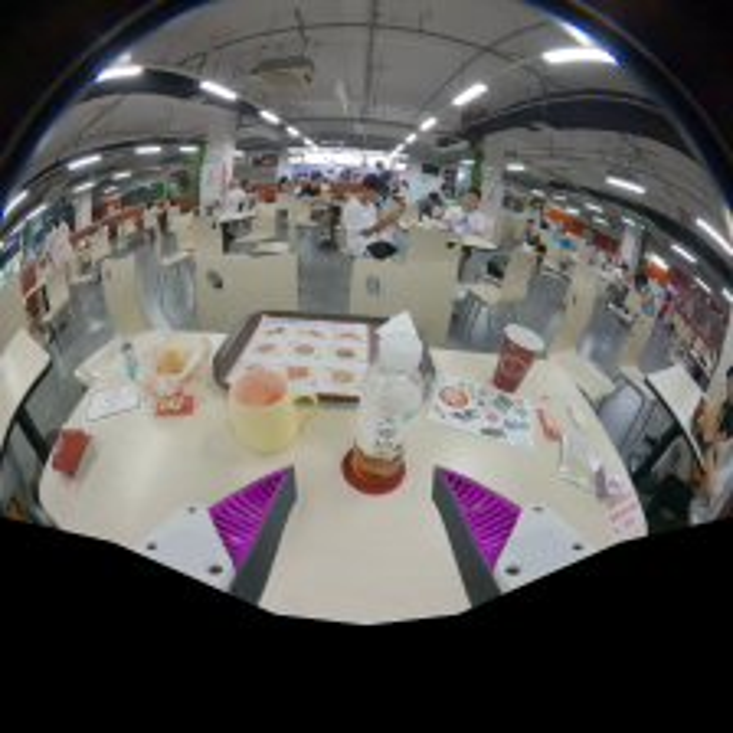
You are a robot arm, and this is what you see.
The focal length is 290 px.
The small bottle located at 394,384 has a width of 2.3 inches.
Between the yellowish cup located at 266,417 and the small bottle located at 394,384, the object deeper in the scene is the yellowish cup.
